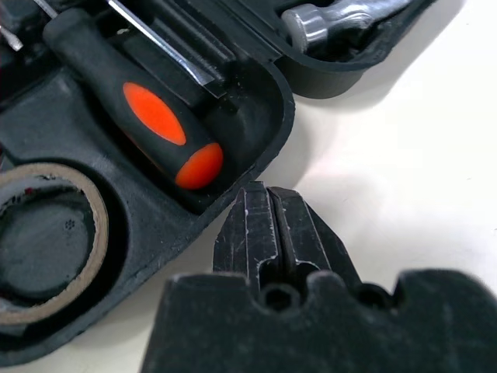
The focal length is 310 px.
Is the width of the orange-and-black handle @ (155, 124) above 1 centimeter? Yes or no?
Yes
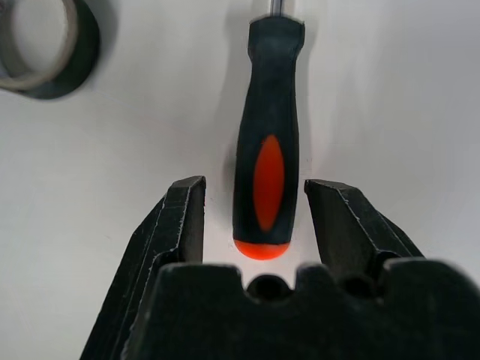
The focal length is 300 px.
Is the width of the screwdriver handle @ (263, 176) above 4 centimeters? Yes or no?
No
